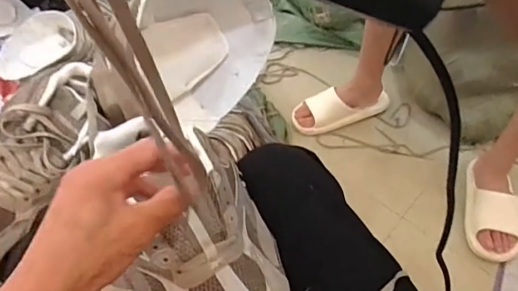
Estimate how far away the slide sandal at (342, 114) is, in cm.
116.1
